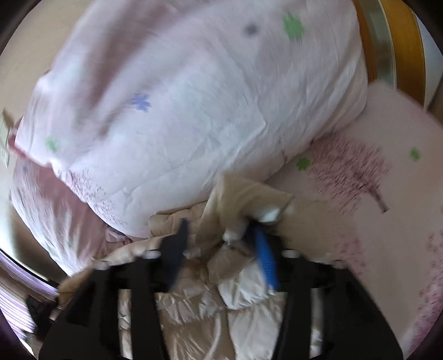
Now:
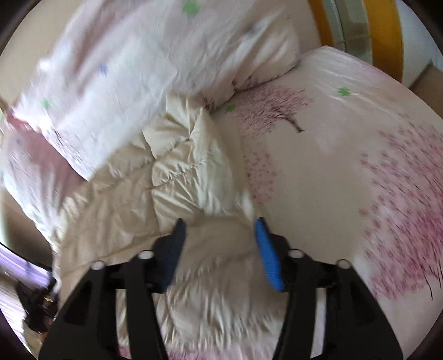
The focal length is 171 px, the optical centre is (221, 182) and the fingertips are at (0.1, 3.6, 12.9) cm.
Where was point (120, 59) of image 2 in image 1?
[175, 89]
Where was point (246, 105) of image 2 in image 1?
[323, 163]
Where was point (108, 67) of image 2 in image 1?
[152, 100]
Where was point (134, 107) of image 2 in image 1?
[194, 166]
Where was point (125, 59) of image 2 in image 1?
[184, 92]
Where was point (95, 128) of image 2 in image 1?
[129, 182]
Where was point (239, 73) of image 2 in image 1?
[323, 126]
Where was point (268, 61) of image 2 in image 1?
[349, 110]
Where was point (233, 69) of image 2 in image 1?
[321, 123]
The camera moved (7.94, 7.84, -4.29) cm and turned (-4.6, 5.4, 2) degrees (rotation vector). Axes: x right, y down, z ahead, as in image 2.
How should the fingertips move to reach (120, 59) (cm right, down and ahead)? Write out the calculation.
Match in image 1: (175, 89)
Lens distortion: too large to triangulate
Estimated depth: about 14.2 cm
Right of the camera: about -12.4 cm
Down from the camera: about -15.2 cm
From the fingertips = (right, down, depth) - fingertips = (-12.4, -15.2, 14.2) - (0.1, 3.6, 12.9) = (-12.5, -18.8, 1.3) cm
Would closing now pinch that exact spot? no
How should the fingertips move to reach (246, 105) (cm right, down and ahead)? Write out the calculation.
Match in image 1: (323, 163)
Lens distortion: too large to triangulate
Estimated depth: about 25.9 cm
Right of the camera: about 4.2 cm
Down from the camera: about -12.6 cm
From the fingertips = (right, down, depth) - fingertips = (4.2, -12.6, 25.9) - (0.1, 3.6, 12.9) = (4.1, -16.2, 13.0) cm
Would closing now pinch that exact spot? no
